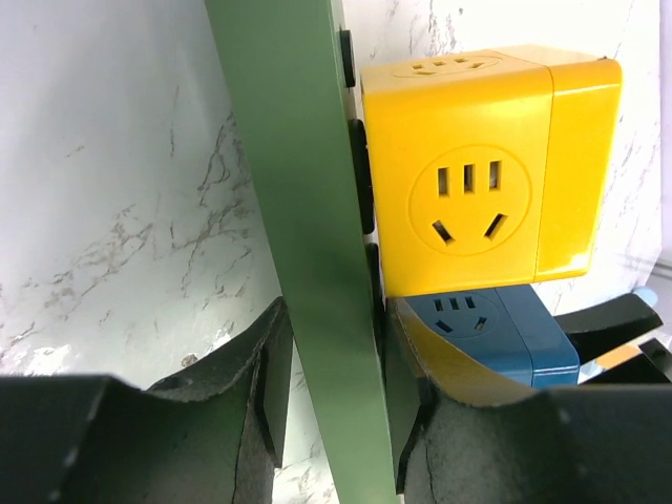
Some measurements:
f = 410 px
depth to pixel <364, 482> = 18 cm
depth to the green power strip at pixel <299, 210> = 11 cm
depth to pixel <90, 245> = 12 cm
depth to pixel <621, 84> = 8 cm
depth to pixel <188, 163> = 13 cm
depth to pixel <448, 34> = 20 cm
